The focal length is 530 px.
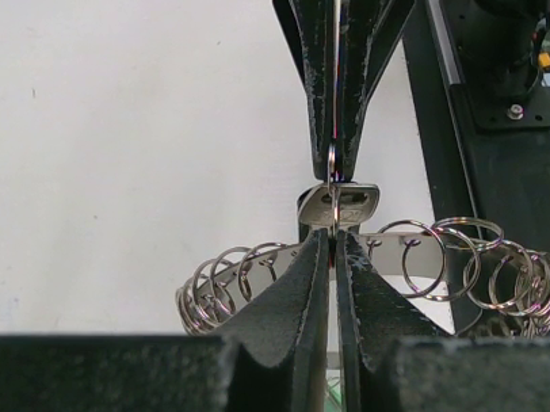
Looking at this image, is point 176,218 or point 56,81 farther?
point 56,81

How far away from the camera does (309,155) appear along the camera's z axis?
1.438 ft

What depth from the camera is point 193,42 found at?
1.734 feet

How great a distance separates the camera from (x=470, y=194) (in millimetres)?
411

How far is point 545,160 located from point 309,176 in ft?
0.640

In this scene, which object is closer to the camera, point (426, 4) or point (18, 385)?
point (18, 385)

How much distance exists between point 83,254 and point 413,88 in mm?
312

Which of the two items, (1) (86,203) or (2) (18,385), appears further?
(1) (86,203)

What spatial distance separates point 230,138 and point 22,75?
219mm

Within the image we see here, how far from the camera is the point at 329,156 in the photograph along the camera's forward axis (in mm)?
159

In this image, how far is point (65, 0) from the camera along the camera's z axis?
0.581 m

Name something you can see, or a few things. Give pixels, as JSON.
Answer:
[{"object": "keyring", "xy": [497, 270]}]

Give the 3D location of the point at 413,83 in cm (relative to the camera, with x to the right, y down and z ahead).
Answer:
(13.1, -11.5, 48.5)

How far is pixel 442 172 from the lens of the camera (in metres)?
0.426

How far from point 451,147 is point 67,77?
1.173ft

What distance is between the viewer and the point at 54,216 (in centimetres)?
42.4

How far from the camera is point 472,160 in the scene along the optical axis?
1.384 feet

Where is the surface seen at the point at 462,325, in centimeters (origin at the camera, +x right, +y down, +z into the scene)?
(12.7, 8.1, 35.1)
